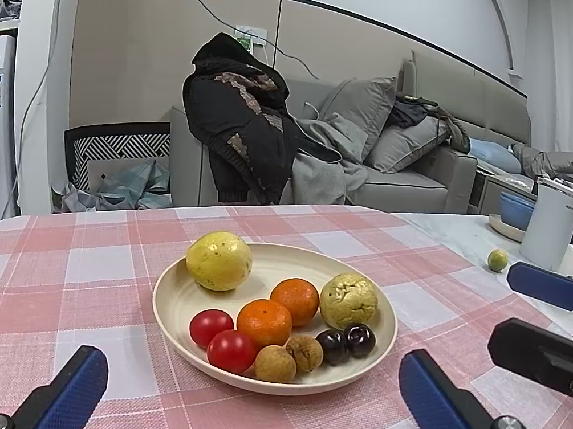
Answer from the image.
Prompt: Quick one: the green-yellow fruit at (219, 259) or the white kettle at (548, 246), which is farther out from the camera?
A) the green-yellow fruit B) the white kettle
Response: B

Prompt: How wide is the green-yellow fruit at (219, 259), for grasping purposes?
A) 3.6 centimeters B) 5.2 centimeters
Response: B

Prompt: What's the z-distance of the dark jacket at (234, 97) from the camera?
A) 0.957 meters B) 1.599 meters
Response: A

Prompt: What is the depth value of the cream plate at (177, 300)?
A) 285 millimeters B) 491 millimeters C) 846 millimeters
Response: A

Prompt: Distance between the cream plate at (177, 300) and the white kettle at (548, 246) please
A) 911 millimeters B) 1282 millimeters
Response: A

